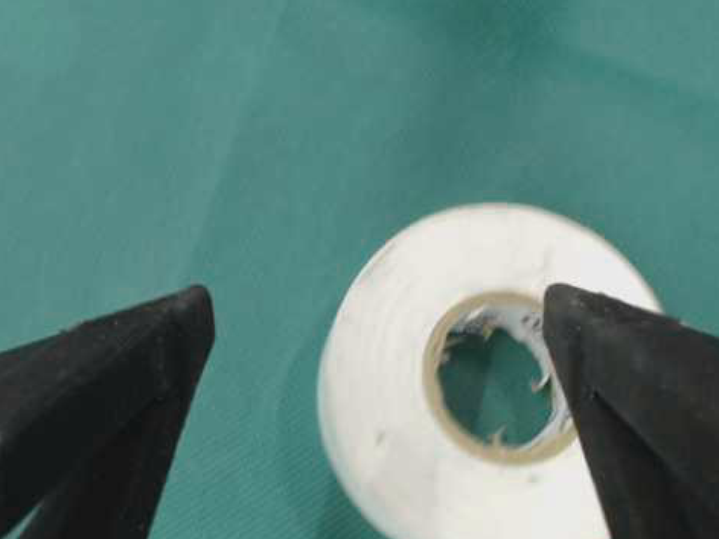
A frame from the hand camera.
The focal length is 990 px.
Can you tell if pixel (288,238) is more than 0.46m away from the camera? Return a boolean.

False

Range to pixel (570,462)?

Depth: 20.0cm.

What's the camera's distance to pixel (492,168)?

Looks like 23.9cm.

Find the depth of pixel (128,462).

Maybe 12.9cm.

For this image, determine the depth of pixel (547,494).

Roughly 19.7cm.

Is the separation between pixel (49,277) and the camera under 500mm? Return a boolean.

True

